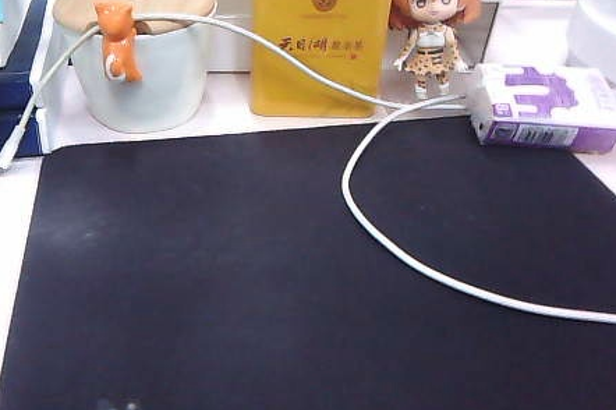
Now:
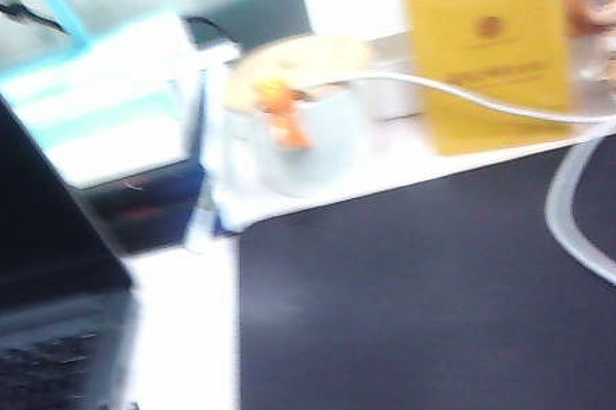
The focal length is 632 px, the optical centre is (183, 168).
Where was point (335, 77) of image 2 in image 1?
[175, 14]
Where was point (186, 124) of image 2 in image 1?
[14, 32]
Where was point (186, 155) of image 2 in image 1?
[8, 65]
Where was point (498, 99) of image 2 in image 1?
[318, 70]
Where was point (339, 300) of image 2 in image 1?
[137, 232]
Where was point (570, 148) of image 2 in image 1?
[371, 126]
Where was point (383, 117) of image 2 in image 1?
[215, 68]
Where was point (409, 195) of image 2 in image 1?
[222, 146]
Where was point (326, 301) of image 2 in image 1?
[125, 232]
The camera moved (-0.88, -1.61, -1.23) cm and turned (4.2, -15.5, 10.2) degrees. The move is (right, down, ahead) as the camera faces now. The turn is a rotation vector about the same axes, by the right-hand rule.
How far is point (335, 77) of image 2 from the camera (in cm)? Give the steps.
In image 1: (175, 14)
Lens distortion: small
Without the rotation = (175, 14) rotated by (-4.2, 15.5, -10.2) degrees = (324, 47)
Shift in y = 47 - 77 = -30 px
Pixels from centre = 47 - 168 = -121 px
Depth = (focal length * move down - pixels from centre * move ahead) / shift = (632 * (-1.61) - (-121) * (-1.23)) / (-30) = (-1017.52 - 148.83) / (-30) = -1166.35 / (-30) = 38.9 cm
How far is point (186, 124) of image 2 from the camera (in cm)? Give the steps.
In image 1: (14, 32)
Lens distortion: small
Without the rotation = (14, 32) rotated by (-4.2, 15.5, -10.2) degrees = (173, 100)
Shift in y = 100 - 124 = -24 px
Pixels from centre = 100 - 168 = -68 px
Depth = (focal length * move down - pixels from centre * move ahead) / shift = (632 * (-1.61) - (-68) * (-1.23)) / (-24) = (-1017.52 - 83.64) / (-24) = -1101.16 / (-24) = 45.9 cm
